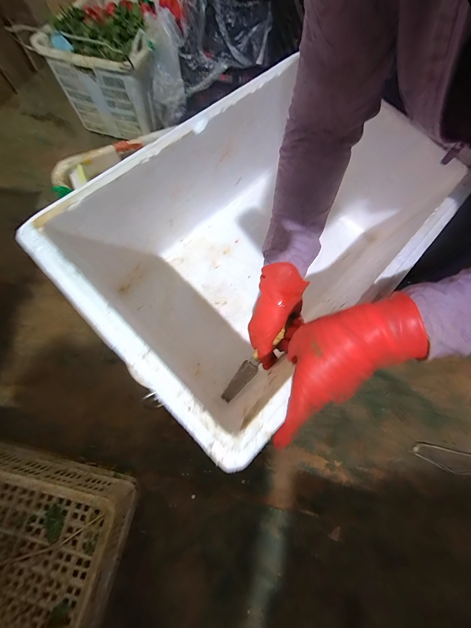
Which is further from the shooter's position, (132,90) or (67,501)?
(132,90)

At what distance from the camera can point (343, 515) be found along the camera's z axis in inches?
29.41

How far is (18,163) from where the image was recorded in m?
1.016

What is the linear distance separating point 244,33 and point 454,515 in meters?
2.128

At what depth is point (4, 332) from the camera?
84.5 centimetres

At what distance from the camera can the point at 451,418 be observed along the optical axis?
2.770 feet

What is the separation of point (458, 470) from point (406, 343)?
0.920 metres

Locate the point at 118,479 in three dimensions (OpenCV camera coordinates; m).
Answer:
(-0.343, 0.478, 0.732)

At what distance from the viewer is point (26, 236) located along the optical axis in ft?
0.865

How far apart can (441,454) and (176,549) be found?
2.830 ft

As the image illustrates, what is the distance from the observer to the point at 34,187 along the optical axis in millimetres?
1049

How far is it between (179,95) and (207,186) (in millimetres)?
976

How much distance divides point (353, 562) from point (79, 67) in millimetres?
1966

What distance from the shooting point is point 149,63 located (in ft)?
3.114

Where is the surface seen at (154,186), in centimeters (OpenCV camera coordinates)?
(-11.7, -18.6, 34.1)

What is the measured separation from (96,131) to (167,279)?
121.8cm

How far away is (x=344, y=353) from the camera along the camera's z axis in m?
0.219

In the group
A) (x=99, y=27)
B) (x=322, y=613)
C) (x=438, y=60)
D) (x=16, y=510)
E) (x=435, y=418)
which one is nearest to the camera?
(x=438, y=60)

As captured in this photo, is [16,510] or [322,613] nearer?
[16,510]

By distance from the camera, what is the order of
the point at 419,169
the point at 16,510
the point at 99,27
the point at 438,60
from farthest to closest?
the point at 99,27
the point at 16,510
the point at 419,169
the point at 438,60

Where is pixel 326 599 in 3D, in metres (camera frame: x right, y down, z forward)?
(0.246, 0.764, 0.692)

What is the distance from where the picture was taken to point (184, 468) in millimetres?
785

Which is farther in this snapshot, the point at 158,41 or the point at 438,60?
the point at 158,41
